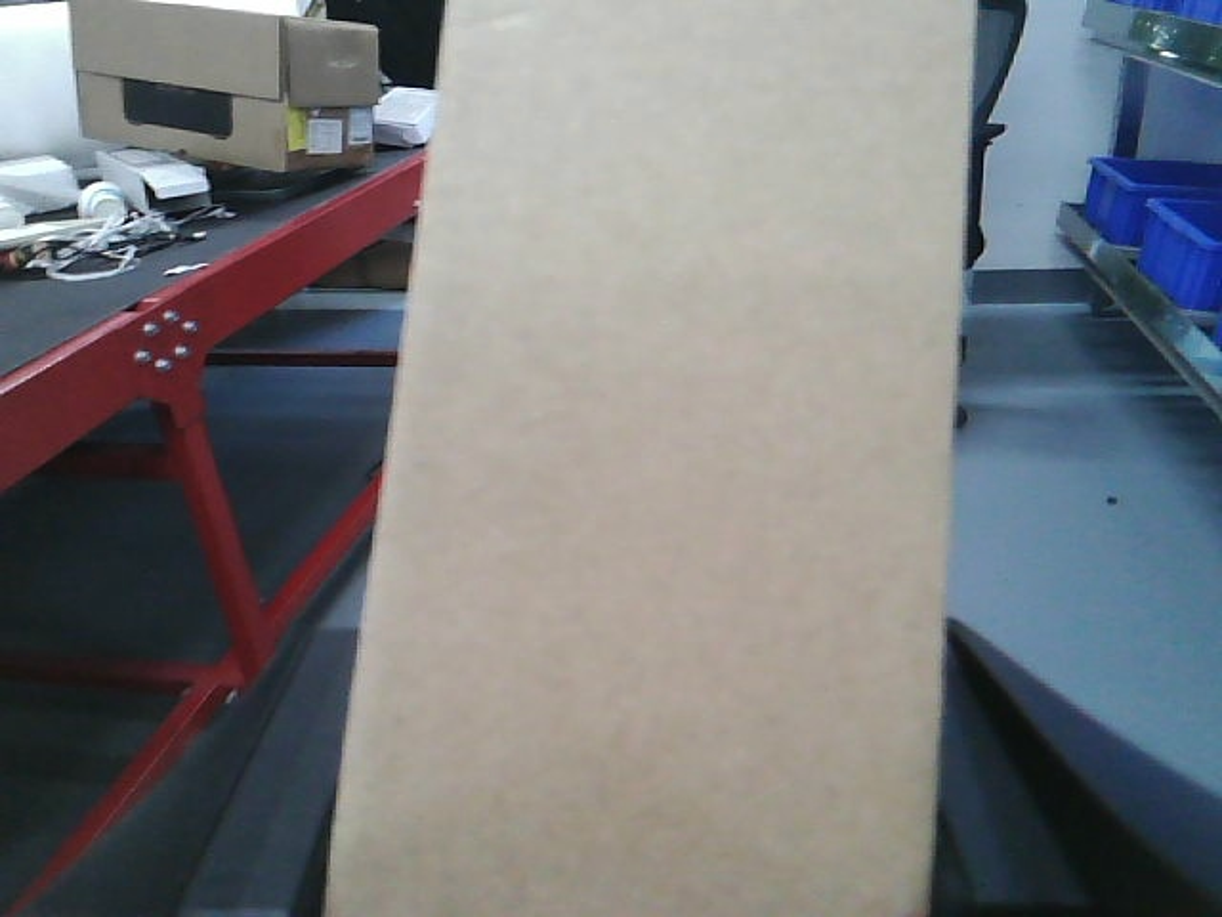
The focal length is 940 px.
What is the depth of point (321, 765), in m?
0.08
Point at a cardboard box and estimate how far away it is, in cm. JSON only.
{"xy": [669, 459], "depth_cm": 7.9}
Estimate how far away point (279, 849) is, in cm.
7.3
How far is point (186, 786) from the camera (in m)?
0.08
